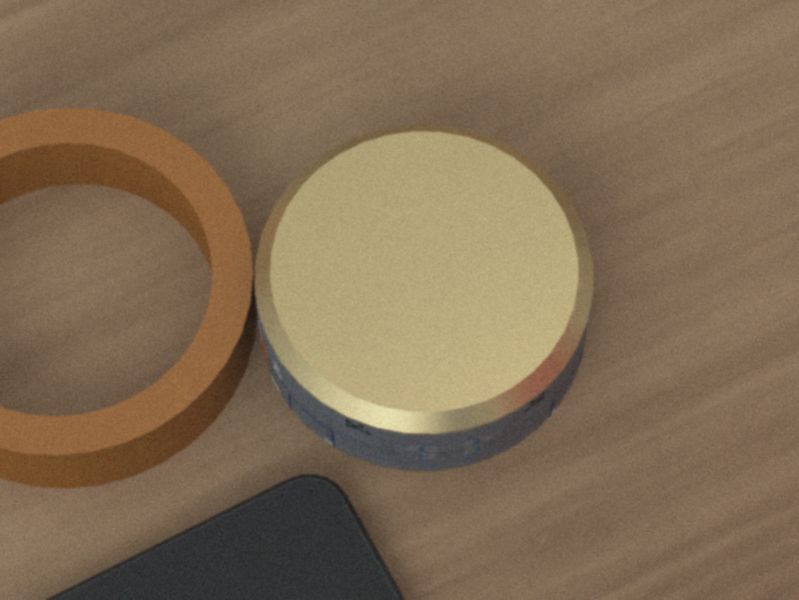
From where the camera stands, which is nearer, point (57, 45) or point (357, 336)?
point (357, 336)

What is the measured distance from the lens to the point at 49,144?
2.343 ft

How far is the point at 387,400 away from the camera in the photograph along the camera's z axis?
67.3 centimetres

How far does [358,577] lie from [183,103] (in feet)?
0.477

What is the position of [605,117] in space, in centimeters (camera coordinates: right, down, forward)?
(5.6, -4.9, 74.5)

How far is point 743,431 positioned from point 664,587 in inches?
1.86

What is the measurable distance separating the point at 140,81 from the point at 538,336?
14.3cm

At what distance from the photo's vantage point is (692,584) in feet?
2.268

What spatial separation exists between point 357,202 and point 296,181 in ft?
0.057

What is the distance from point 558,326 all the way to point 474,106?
0.089 m

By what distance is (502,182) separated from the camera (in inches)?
27.46

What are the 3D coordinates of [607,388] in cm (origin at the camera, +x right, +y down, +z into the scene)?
(5.4, 2.3, 71.3)

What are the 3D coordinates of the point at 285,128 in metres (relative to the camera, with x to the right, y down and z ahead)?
(-0.031, -0.046, 0.743)

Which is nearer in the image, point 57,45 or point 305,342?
point 305,342

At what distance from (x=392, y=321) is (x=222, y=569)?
2.93 inches

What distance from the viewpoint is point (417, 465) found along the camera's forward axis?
69.5cm

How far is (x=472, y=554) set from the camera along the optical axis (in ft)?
2.278

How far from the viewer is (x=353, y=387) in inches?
26.57

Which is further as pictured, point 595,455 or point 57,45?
point 57,45

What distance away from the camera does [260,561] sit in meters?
0.685

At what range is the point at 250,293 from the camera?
69.7 cm
